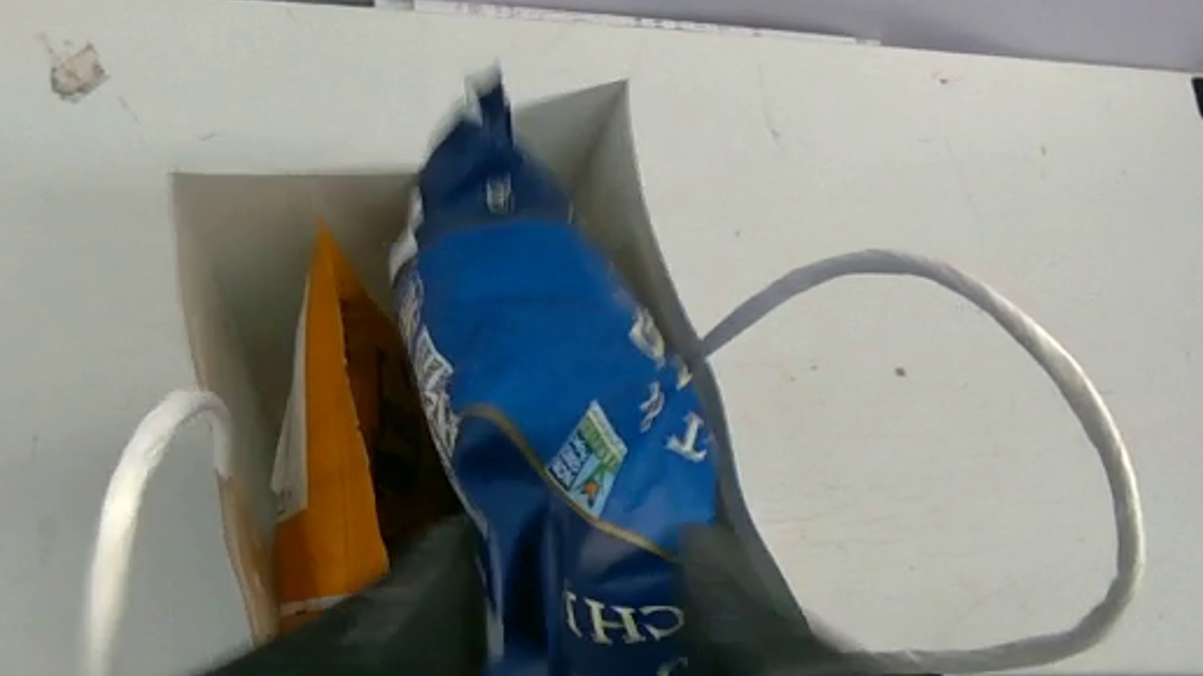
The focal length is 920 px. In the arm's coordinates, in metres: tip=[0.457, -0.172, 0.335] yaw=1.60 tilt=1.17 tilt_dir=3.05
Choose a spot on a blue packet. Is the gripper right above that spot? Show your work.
Blue packet: pixel (556, 406)
Spot straight below the gripper: (572, 540)
Gap right in the image ≈ -0.004 m
Gap up in the image ≈ 0.020 m
Image right, in the arm's axes = (cos(yaw), sin(yaw)) = (cos(1.60), sin(1.60)) = (-0.029, 1.000)
Image up, in the arm's axes = (-sin(yaw), cos(yaw)) = (-1.000, -0.029)
Move = gap right × image right + gap up × image up = -0.004 × (-0.029, 1.000) + 0.020 × (-1.000, -0.029) = (-0.020, -0.005) m
New position = tip + move = (0.457, -0.172) + (-0.020, -0.005) = (0.437, -0.177) m
Length of the move = √((-0.020)² + (-0.005)²) = 0.021 m
Lined up (within 0.02 m)? 0.021 ≥ 0.02, so no
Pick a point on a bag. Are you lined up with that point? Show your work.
Bag: pixel (229, 255)
Spot straight below the gripper: (572, 540)
Gap right in the image ≈ -0.066 m
Gap up in the image ≈ 0.069 m
Image right, in the arm's axes = (cos(yaw), sin(yaw)) = (cos(1.60), sin(1.60)) = (-0.029, 1.000)
Image up, in the arm's axes = (-sin(yaw), cos(yaw)) = (-1.000, -0.029)
Move = gap right × image right + gap up × image up = -0.066 × (-0.029, 1.000) + 0.069 × (-1.000, -0.029) = (-0.067, -0.068) m
New position = tip + move = (0.457, -0.172) + (-0.067, -0.068) = (0.390, -0.240) m
Length of the move = √((-0.067)² + (-0.068)²) = 0.095 m
Lined up (within 0.02 m)? 0.095 ≥ 0.02, so no
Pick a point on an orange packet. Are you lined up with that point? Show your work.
Orange packet: pixel (332, 486)
Spot straight below the gripper: (572, 540)
Gap right in the image ≈ -0.039 m
Gap up in the image ≈ 0.020 m
Image right, in the arm's axes = (cos(yaw), sin(yaw)) = (cos(1.60), sin(1.60)) = (-0.029, 1.000)
Image up, in the arm's axes = (-sin(yaw), cos(yaw)) = (-1.000, -0.029)
Move = gap right × image right + gap up × image up = -0.039 × (-0.029, 1.000) + 0.020 × (-1.000, -0.029) = (-0.019, -0.040) m
New position = tip + move = (0.457, -0.172) + (-0.019, -0.040) = (0.438, -0.212) m
Length of the move = √((-0.019)² + (-0.040)²) = 0.044 m
Lined up (within 0.02 m)? 0.044 ≥ 0.02, so no
